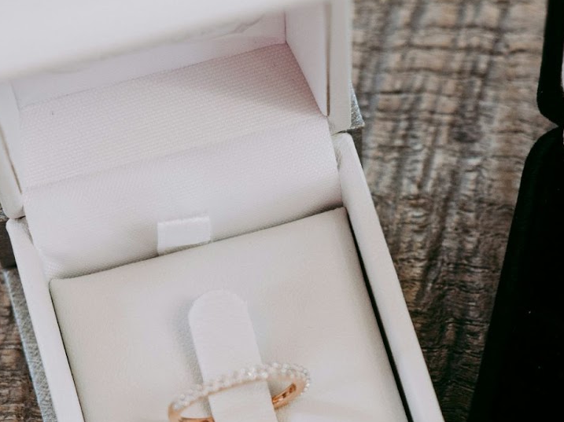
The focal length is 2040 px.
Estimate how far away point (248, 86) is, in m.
0.263
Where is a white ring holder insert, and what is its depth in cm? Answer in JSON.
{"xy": [226, 358], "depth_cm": 25.7}
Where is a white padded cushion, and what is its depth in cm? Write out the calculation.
Position in the image: (163, 365)
Edges: (80, 405), (379, 342)
Span in pixels = √((379 - 80)² + (405 - 342)²) = 306 px
Real span ≈ 3.9 cm
Depth = focal length × real span / span in pixels = 2040 × 3.9 / 306 = 26.0 cm
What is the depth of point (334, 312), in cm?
26.4
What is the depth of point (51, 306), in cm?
25.7
